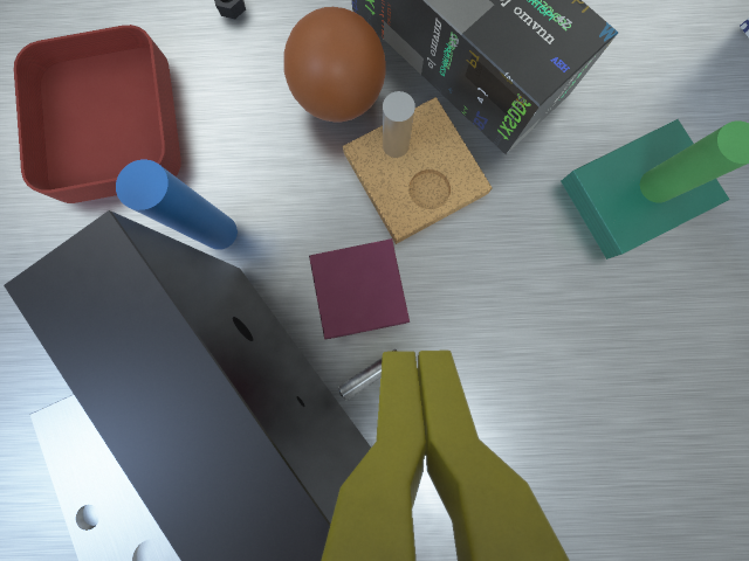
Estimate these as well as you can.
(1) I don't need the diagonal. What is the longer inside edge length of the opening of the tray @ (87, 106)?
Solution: 106 millimetres
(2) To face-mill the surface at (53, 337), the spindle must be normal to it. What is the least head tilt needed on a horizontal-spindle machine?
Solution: 90 deg
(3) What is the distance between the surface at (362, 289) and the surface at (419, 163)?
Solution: 102 millimetres
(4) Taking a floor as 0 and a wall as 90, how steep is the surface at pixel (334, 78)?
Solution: 47 deg
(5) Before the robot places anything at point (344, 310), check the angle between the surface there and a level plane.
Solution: 0 deg
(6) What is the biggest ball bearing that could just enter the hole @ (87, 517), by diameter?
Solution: 14 millimetres
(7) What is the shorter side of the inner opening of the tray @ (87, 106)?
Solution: 91 millimetres
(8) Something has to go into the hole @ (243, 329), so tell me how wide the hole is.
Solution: 14 millimetres
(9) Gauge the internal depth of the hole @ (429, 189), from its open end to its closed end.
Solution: 7 millimetres
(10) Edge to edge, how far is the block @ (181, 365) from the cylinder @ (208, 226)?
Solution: 17 millimetres
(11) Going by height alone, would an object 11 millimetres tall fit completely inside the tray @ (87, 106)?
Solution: yes
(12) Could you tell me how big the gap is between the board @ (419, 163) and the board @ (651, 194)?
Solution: 51 millimetres
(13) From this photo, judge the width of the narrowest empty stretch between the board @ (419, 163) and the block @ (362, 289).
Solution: 8 millimetres
